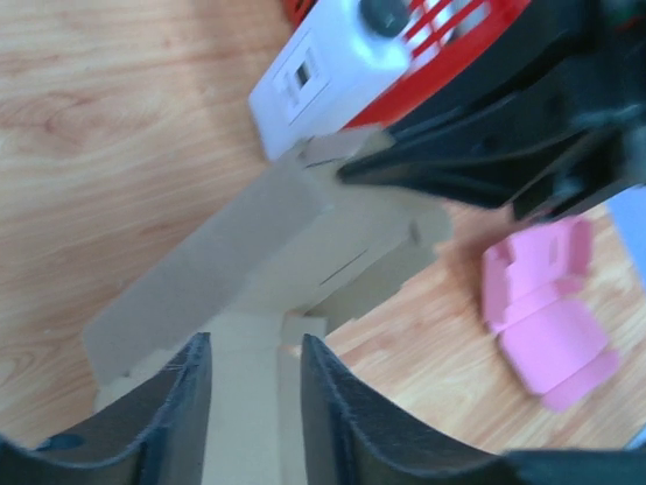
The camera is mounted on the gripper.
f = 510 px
[request] Is the statement 'the white bottle at pixel (344, 57) is to the left of the gripper, as the camera sees it' true or false?
[reply] False.
[request] Someone who gets it wrong says the white bottle at pixel (344, 57) is on which side of the gripper in the camera view, right or left?
[reply] Left.
